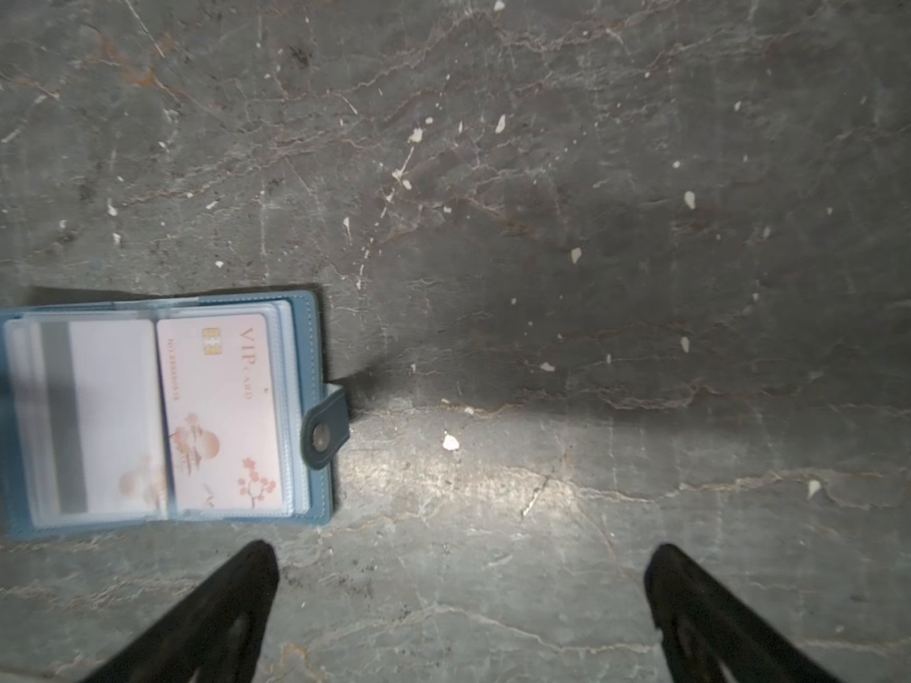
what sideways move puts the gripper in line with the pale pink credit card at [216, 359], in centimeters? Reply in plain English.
11.3 cm left.

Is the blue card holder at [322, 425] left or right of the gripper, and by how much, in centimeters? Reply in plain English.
Should be 5.3 cm left.

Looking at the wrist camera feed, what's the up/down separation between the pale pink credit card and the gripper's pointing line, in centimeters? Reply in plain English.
Looks like 0.1 cm up.

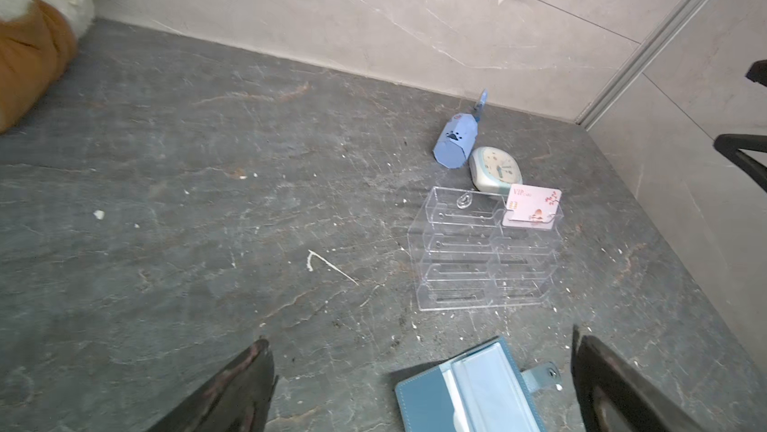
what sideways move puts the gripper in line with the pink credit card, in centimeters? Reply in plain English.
14.9 cm right.

